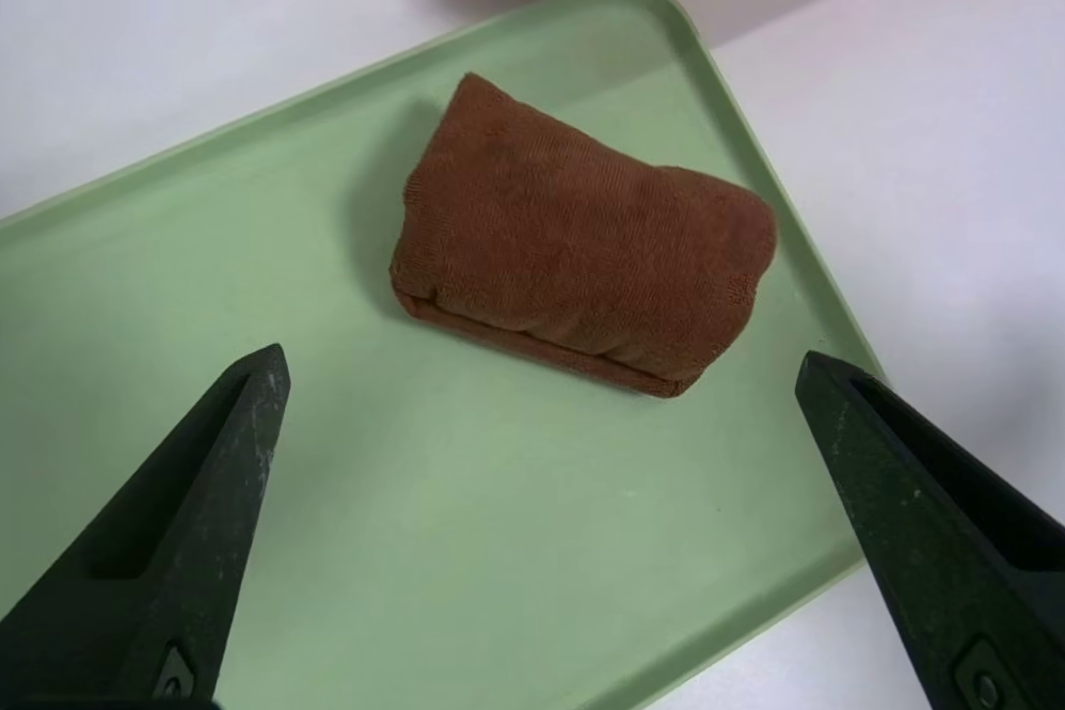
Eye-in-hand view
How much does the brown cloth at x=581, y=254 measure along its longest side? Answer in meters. About 0.123 m, I think.
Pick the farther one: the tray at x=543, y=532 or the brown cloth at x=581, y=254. The tray sits farther back.
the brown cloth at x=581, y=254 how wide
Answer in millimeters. roughly 79 mm
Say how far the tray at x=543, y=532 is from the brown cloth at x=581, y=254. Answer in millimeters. Close to 110 mm.
